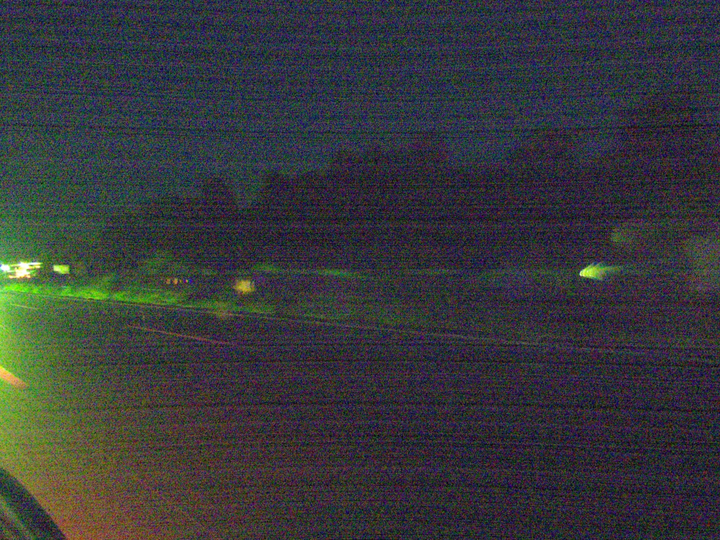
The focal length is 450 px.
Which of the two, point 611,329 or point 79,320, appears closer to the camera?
point 611,329

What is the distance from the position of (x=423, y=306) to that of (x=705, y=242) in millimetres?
24927

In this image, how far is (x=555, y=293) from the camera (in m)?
11.2

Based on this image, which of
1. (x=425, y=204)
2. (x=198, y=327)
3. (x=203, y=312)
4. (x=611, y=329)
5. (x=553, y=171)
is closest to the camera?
(x=611, y=329)

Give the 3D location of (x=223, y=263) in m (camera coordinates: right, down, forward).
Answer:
(-20.97, -0.92, 69.48)

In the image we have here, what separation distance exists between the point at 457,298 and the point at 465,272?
26.9 metres

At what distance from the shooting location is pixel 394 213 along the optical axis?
4337cm

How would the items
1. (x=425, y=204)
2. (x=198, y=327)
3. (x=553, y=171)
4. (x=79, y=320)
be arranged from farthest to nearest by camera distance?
(x=425, y=204) → (x=553, y=171) → (x=79, y=320) → (x=198, y=327)

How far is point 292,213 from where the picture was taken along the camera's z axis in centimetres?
5553

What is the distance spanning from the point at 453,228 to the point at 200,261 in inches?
1797

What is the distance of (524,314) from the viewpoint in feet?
35.7

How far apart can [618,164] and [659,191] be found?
3294 millimetres

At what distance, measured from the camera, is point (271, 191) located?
203 feet

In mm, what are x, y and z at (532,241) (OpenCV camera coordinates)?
(13171, -2088, 33977)

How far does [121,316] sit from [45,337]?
6055 millimetres

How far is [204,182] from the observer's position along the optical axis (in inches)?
2956

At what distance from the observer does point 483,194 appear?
3940 cm

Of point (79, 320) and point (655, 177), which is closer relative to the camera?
point (79, 320)

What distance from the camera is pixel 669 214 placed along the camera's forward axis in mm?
28150

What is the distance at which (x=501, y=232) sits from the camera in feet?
120

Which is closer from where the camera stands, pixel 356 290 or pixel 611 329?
pixel 611 329

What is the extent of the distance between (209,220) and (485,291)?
216 ft

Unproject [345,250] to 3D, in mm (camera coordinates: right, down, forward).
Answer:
(-1574, -2052, 49525)
